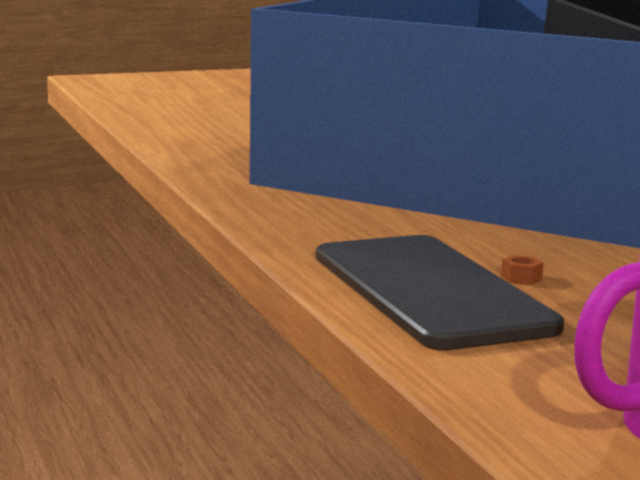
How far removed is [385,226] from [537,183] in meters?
0.096

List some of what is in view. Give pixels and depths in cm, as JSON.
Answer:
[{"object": "phone", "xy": [438, 292], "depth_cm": 63.3}]

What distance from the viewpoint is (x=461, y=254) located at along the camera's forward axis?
69.6cm

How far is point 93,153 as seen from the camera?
3.987 metres

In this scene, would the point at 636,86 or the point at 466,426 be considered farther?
the point at 636,86

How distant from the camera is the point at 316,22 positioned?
816 mm

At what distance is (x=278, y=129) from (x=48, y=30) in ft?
10.227

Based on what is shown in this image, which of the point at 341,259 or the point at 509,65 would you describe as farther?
the point at 509,65

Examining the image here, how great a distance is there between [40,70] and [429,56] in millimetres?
3209

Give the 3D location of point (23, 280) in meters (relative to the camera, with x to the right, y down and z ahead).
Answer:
(-0.722, 0.099, 3.070)

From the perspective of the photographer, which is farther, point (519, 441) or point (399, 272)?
point (399, 272)

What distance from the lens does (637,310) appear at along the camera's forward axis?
49.2 centimetres

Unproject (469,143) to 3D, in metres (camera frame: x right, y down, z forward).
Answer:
(0.093, -0.060, 0.783)

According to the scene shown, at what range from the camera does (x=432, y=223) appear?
2.581ft

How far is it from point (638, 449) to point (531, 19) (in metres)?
0.732

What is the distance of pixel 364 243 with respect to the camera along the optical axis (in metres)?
0.712

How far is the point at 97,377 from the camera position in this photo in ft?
8.218

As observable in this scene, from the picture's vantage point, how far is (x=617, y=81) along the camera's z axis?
0.728 meters
